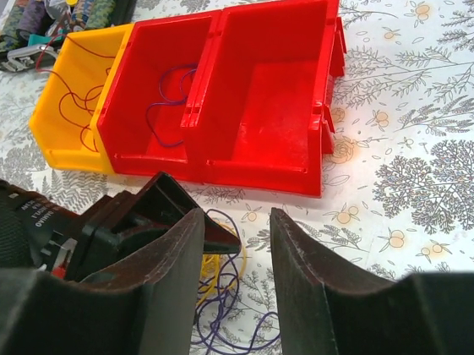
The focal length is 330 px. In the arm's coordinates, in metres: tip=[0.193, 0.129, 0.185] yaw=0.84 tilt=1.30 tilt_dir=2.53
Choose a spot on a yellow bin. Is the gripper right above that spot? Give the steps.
Yellow bin: pixel (62, 123)
Spot straight below the gripper: (314, 265)
Offset right in the image ≈ -0.307 m
Offset up in the image ≈ 0.191 m
Image right, in the arm's axes = (cos(yaw), sin(yaw)) = (cos(0.84), sin(0.84)) = (0.667, 0.745)
Image up, in the arm's axes = (-sin(yaw), cos(yaw)) = (-0.745, 0.667)
Move = offset right × image right + offset up × image up = -0.307 × (0.667, 0.745) + 0.191 × (-0.745, 0.667) = (-0.347, -0.101) m
New position = tip + move = (0.193, 0.129) + (-0.347, -0.101) = (-0.154, 0.028) m
Distance to move = √((-0.347)² + (-0.101)²) = 0.361 m
Lined up (within 0.02 m)? 0.361 ≥ 0.02, so no
